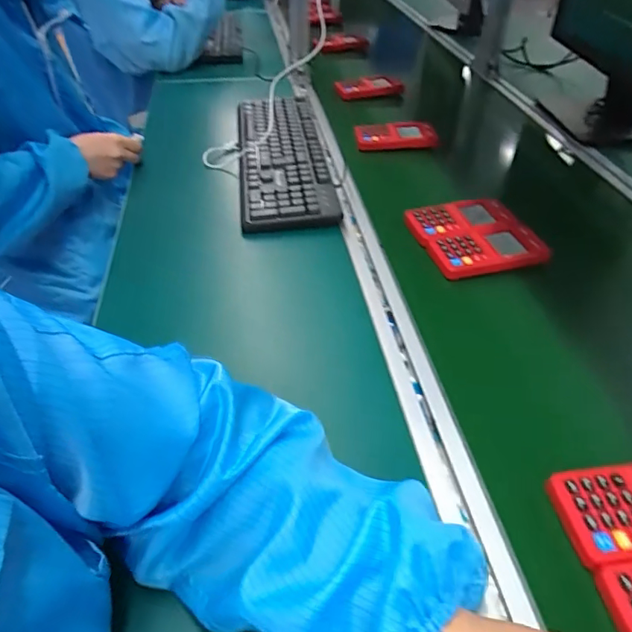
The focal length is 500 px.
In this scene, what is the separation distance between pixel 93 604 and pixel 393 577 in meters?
0.16

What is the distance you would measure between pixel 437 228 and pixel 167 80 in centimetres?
84.7

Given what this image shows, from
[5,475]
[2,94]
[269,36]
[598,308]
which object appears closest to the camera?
[5,475]

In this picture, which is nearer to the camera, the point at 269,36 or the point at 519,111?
the point at 519,111

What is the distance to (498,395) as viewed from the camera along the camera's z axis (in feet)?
4.23

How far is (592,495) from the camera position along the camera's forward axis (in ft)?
1.25

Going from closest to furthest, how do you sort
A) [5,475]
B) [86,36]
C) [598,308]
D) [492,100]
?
[5,475] < [598,308] < [492,100] < [86,36]

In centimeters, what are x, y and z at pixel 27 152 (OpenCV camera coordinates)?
(-39.6, -22.5, 68.3)

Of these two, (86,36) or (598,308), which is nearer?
(598,308)

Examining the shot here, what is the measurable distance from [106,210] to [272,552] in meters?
0.72

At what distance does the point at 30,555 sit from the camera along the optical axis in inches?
9.12

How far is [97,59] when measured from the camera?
1261mm

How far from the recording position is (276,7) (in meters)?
1.84

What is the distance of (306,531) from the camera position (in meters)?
0.30

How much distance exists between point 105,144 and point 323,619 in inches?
29.01

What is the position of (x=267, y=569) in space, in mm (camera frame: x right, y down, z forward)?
(-27, 144, 283)

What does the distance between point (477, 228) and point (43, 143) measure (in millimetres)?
609

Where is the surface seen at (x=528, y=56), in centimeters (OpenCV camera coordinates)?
(50.6, -61.8, 118.1)

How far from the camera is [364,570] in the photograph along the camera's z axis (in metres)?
0.28

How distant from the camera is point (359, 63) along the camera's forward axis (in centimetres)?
140.2

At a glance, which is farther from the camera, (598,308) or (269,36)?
(269,36)

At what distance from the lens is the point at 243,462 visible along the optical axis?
0.31m

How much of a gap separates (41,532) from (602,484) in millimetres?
384
